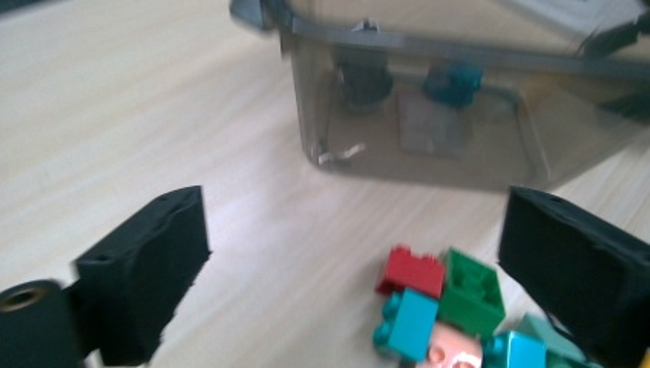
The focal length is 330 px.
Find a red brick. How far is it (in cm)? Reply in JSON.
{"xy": [413, 272], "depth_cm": 18.4}
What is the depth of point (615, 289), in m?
0.061
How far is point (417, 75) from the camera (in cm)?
15.4
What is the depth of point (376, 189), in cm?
24.7
